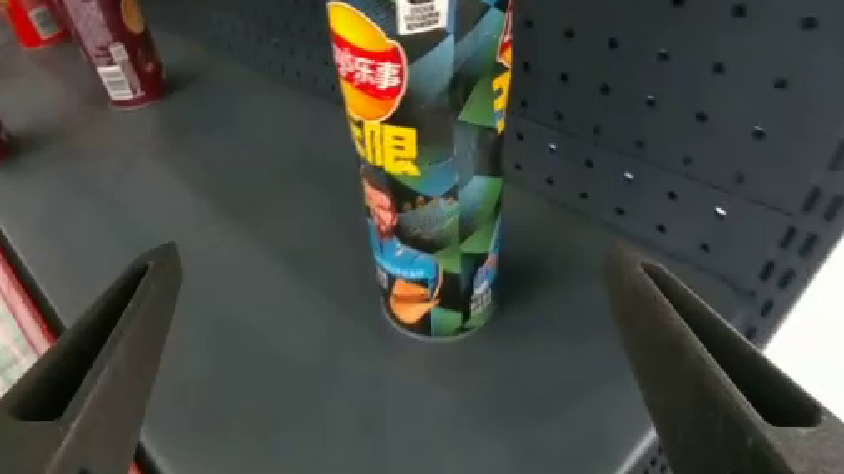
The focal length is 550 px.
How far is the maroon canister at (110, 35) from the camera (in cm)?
52.4
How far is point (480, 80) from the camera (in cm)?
20.1
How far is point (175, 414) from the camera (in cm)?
30.0
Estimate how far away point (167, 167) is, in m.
0.48
